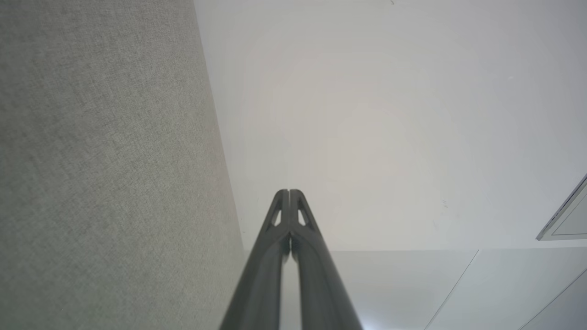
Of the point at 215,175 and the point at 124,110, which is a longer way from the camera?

The point at 215,175.

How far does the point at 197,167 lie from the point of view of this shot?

29.7 cm.

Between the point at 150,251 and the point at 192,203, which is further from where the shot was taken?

The point at 192,203.

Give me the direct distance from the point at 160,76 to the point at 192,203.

15.1 cm.

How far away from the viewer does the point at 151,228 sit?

20.3 cm.

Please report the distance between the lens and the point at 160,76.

22.1 cm.

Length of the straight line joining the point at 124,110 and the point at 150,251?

12.6 cm.

